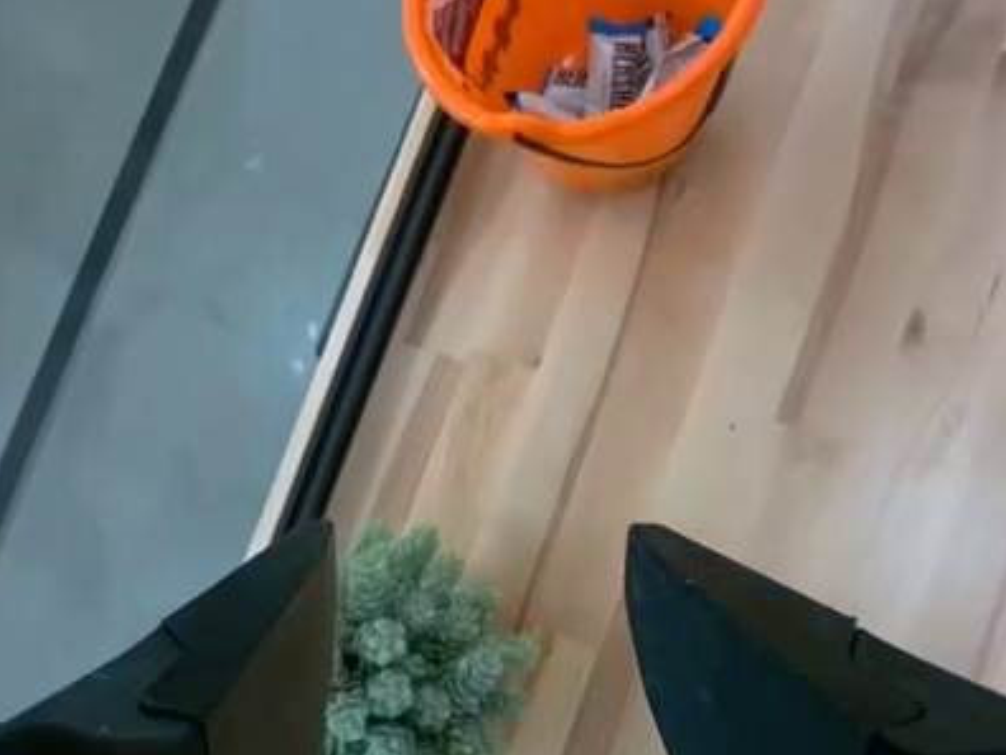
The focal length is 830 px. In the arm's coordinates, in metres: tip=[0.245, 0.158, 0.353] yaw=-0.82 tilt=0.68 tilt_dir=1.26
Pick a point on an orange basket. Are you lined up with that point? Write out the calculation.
Orange basket: at (593, 52)
Spot straight below the gripper: (683, 598)
Offset right in the image ≈ -0.021 m
Offset up in the image ≈ 0.303 m
Image right, in the arm's axes = (cos(yaw), sin(yaw)) = (cos(-0.82), sin(-0.82)) = (0.682, -0.731)
Image up, in the arm's axes = (-sin(yaw), cos(yaw)) = (0.731, 0.682)
Move = offset right × image right + offset up × image up = -0.021 × (0.682, -0.731) + 0.303 × (0.731, 0.682) = (0.207, 0.222) m
Target = tip + move = (0.245, 0.158) + (0.207, 0.222) = (0.452, 0.380) m
Length of the move = √(0.207² + 0.222²) = 0.304 m
Lined up (within 0.02 m)? 0.304 ≥ 0.02, so no
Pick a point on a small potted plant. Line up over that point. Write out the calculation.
Small potted plant: at (402, 687)
Spot straight below the gripper: (683, 598)
Offset right in the image ≈ -0.108 m
Offset up in the image ≈ -0.038 m
Image right, in the arm's axes = (cos(yaw), sin(yaw)) = (cos(-0.82), sin(-0.82)) = (0.682, -0.731)
Image up, in the arm's axes = (-sin(yaw), cos(yaw)) = (0.731, 0.682)
Move = offset right × image right + offset up × image up = -0.108 × (0.682, -0.731) + (-0.038) × (0.731, 0.682) = (-0.101, 0.053) m
Target = tip + move = (0.245, 0.158) + (-0.101, 0.053) = (0.144, 0.211) m
Length of the move = √((-0.101)² + 0.053²) = 0.114 m
Lined up to begin with (within 0.02 m)? 0.114 ≥ 0.02, so no
